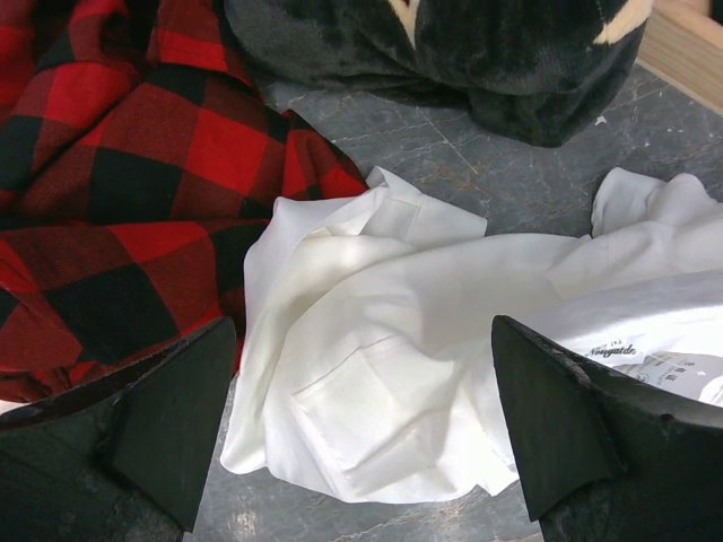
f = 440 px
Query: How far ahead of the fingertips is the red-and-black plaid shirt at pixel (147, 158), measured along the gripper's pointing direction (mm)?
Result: 104
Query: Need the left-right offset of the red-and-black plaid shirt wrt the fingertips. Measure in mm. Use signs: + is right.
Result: -108
